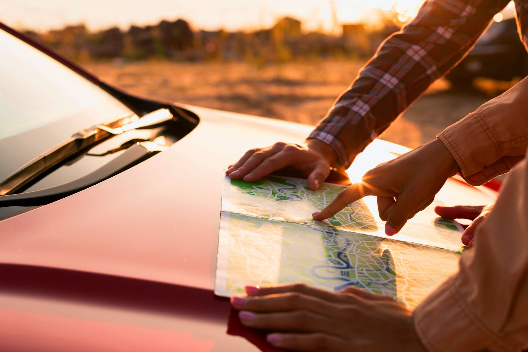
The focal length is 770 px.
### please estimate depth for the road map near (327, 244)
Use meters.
Its depth is about 1.095 meters.

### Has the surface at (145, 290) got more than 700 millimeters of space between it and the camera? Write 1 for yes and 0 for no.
1

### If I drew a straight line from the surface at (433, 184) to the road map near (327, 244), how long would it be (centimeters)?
About 21.2 centimeters apart.

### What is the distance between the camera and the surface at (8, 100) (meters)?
It's about 1.315 meters away.

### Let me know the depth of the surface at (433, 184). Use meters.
1.187 meters or so.

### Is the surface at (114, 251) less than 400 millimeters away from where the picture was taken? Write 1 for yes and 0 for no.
0

